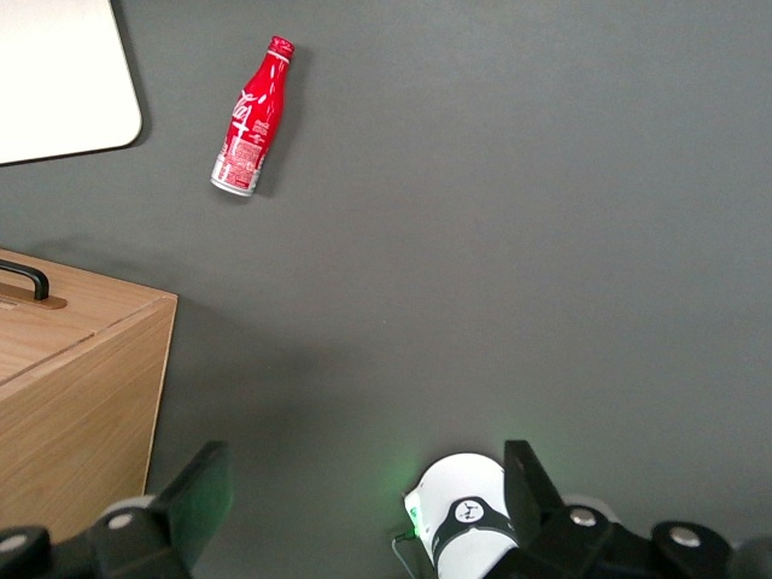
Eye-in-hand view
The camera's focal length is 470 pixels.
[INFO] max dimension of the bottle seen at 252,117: 7.2 in.
